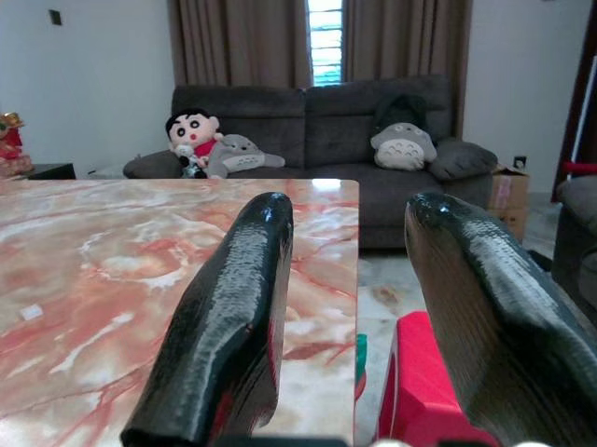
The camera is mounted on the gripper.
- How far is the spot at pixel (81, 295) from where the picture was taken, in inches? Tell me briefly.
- Seen from the camera, the spot at pixel (81, 295) lies at a depth of 14.5 inches.
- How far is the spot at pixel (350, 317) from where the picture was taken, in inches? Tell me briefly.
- Seen from the camera, the spot at pixel (350, 317) lies at a depth of 12.6 inches.
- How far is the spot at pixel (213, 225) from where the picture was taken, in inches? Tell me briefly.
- Seen from the camera, the spot at pixel (213, 225) lies at a depth of 20.9 inches.
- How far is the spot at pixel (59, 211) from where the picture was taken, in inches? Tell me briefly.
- Seen from the camera, the spot at pixel (59, 211) lies at a depth of 25.0 inches.
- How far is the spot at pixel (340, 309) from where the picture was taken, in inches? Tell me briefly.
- Seen from the camera, the spot at pixel (340, 309) lies at a depth of 13.0 inches.
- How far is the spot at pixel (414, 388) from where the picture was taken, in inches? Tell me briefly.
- Seen from the camera, the spot at pixel (414, 388) lies at a depth of 24.6 inches.
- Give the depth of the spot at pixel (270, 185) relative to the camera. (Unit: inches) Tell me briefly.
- From the lens, the spot at pixel (270, 185) is about 28.4 inches away.
